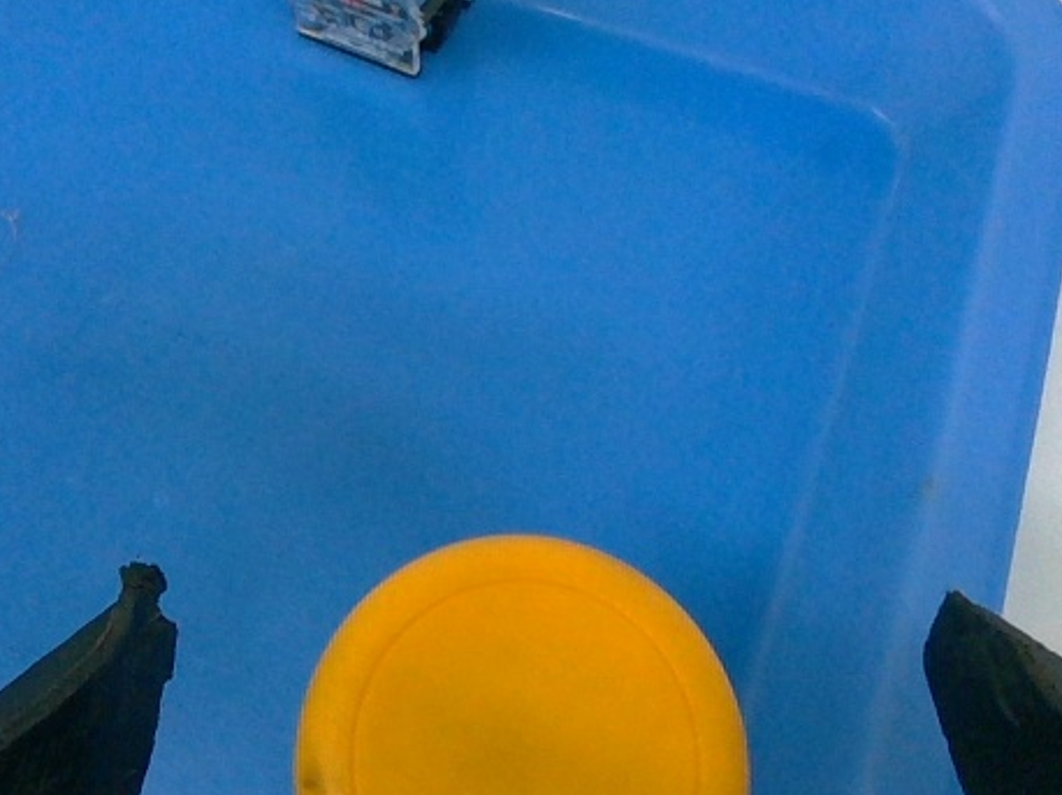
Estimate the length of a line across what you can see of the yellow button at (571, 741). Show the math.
True size ≈ 3.7 cm
Opposite edges: (297, 741), (745, 741)
Size in pixels = 745 - 297 = 448 px
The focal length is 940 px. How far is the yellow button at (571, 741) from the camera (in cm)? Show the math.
Depth = focal length · true size / size in pixels = 940 · 3.7 / 448 = 7.8 cm
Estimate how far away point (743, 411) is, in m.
0.170
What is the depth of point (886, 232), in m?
0.184
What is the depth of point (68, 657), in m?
0.084
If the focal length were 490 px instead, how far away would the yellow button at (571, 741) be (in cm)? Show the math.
Depth = focal length · true size / size in pixels = 490 · 3.7 / 448 = 4.0 cm
